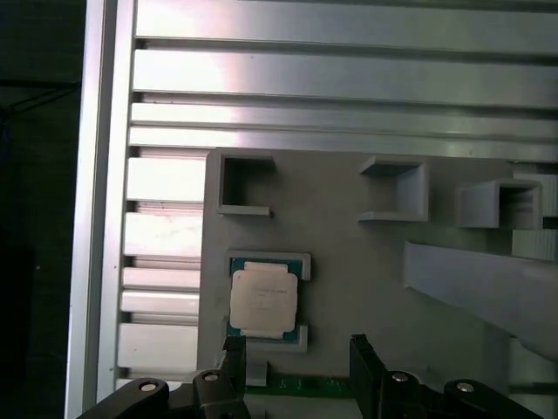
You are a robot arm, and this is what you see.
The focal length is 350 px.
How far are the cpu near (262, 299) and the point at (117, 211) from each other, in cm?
12 cm.
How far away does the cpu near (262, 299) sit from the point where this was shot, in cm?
23 cm.
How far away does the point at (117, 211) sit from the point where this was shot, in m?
0.25 m.
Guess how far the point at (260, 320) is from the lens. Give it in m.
0.23 m.
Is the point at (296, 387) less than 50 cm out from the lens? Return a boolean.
True
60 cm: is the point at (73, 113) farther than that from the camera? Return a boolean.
True
